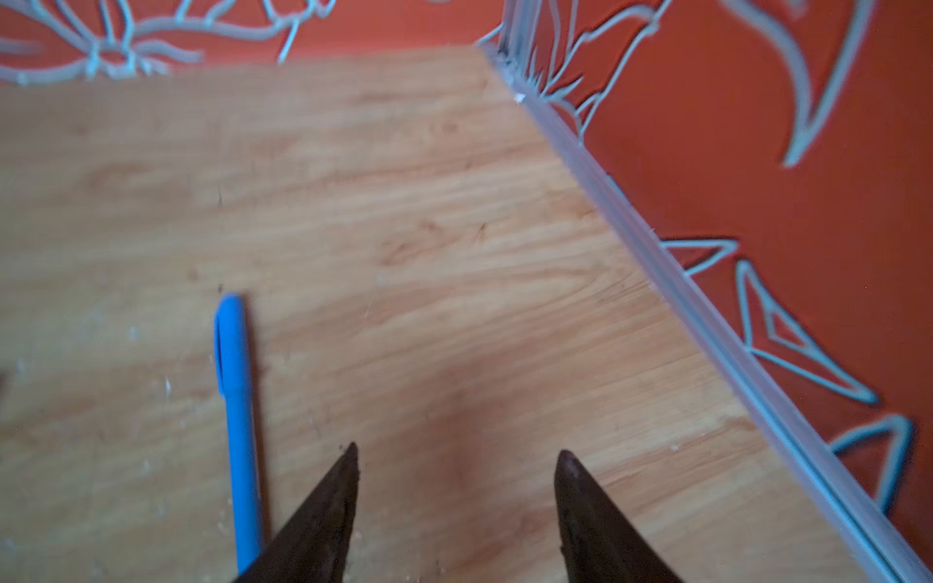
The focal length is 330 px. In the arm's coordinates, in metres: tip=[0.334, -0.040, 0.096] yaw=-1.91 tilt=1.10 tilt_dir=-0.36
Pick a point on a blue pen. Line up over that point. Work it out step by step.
Blue pen: at (242, 480)
Where the gripper would land: (446, 495)
Gap right in the picture ≈ -0.092 m
Gap up in the picture ≈ 0.005 m
Picture right, in the arm's axes = (cos(yaw), sin(yaw)) = (cos(-1.91), sin(-1.91)) = (-0.333, -0.943)
Picture up, in the arm's axes = (-sin(yaw), cos(yaw)) = (0.943, -0.333)
Move = gap right · picture right + gap up · picture up = -0.092 · (-0.333, -0.943) + 0.005 · (0.943, -0.333) = (0.035, 0.085) m
New position = tip + move = (0.334, -0.040) + (0.035, 0.085) = (0.369, 0.045) m
Distance to move = √(0.035² + 0.085²) = 0.092 m
Lined up before the move (within 0.02 m)? 0.092 ≥ 0.02, so no
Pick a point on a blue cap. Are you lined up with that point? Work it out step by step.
Blue cap: at (231, 343)
Where the gripper would land: (446, 495)
Gap right in the picture ≈ -0.118 m
Gap up in the picture ≈ 0.066 m
Picture right, in the arm's axes = (cos(yaw), sin(yaw)) = (cos(-1.91), sin(-1.91)) = (-0.333, -0.943)
Picture up, in the arm's axes = (-sin(yaw), cos(yaw)) = (0.943, -0.333)
Move = gap right · picture right + gap up · picture up = -0.118 · (-0.333, -0.943) + 0.066 · (0.943, -0.333) = (0.102, 0.089) m
New position = tip + move = (0.334, -0.040) + (0.102, 0.089) = (0.436, 0.049) m
Distance to move = √(0.102² + 0.089²) = 0.135 m
Lined up (within 0.02 m)? 0.135 ≥ 0.02, so no
